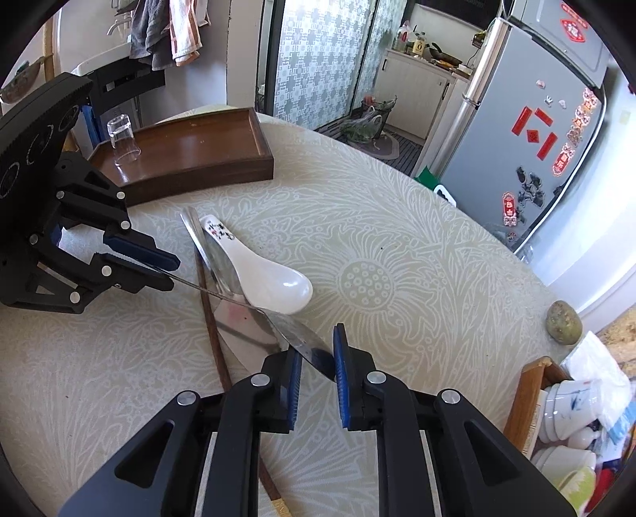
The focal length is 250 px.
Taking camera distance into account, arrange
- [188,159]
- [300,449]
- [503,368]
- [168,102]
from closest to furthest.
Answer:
[300,449] → [503,368] → [188,159] → [168,102]

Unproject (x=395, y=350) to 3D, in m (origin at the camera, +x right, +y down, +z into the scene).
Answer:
(0.057, 0.060, 0.165)

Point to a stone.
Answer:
[564, 322]

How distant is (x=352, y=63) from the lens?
1.108 metres

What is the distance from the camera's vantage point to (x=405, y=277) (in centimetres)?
20.4

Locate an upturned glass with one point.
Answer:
[124, 139]

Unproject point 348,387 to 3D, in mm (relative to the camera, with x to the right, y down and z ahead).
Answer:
(11, 42, 78)

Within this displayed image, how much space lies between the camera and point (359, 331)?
170 mm

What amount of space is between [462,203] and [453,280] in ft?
2.047

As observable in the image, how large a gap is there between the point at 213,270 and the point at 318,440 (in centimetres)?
14.1

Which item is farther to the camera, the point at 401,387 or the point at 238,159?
the point at 238,159

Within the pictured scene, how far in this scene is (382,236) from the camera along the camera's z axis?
228 mm

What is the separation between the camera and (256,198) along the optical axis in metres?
0.233

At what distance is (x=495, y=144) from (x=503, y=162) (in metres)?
0.058

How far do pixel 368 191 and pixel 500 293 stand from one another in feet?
0.627

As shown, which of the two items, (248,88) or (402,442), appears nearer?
(402,442)

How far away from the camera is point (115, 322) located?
0.139 metres

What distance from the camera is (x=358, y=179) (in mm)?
278

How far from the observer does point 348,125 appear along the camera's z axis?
145.7 cm
